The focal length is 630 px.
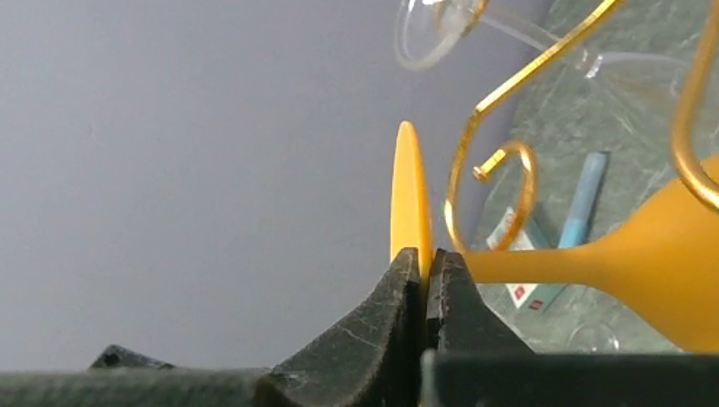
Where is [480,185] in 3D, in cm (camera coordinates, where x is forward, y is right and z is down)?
(82.1, 16.0, -2.4)

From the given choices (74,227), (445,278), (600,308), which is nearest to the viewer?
(445,278)

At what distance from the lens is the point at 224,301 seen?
74.7cm

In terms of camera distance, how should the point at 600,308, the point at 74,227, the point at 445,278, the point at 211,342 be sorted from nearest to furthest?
the point at 445,278 < the point at 600,308 < the point at 74,227 < the point at 211,342

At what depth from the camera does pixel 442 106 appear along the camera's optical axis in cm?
80.2

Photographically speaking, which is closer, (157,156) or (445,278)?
(445,278)

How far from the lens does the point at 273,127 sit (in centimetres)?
74.0

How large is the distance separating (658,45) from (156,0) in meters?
0.522

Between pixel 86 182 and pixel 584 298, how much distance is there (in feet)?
1.695

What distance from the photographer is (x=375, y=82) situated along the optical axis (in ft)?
2.530

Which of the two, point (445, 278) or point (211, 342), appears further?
point (211, 342)

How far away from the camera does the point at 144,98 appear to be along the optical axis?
0.696m

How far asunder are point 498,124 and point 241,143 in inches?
13.10

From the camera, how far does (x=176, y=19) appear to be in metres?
0.696

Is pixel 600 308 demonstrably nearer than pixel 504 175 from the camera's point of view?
Yes

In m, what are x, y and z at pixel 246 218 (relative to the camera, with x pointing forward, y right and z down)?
(0.743, -0.125, 0.017)

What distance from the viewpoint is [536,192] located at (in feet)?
2.334

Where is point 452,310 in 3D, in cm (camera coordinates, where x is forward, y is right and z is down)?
(10.0, 1.5, 1.7)

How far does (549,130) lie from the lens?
28.60 inches

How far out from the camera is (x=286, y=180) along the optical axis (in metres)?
0.751

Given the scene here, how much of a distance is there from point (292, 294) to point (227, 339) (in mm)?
87

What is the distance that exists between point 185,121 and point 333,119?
16.3 cm

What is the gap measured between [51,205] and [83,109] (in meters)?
0.101
